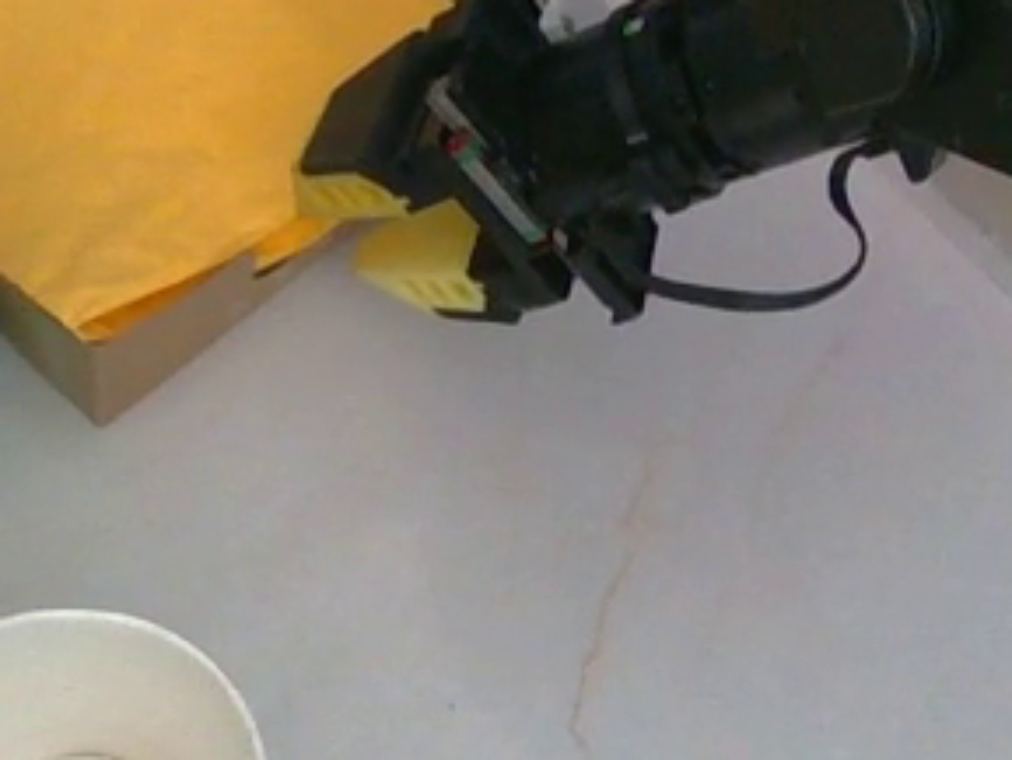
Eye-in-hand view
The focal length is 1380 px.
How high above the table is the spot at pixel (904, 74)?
It's 25.4cm up.

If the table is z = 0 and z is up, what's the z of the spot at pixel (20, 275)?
It's 5.3cm up.

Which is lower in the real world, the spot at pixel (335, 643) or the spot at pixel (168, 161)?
The spot at pixel (335, 643) is lower.

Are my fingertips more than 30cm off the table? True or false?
true

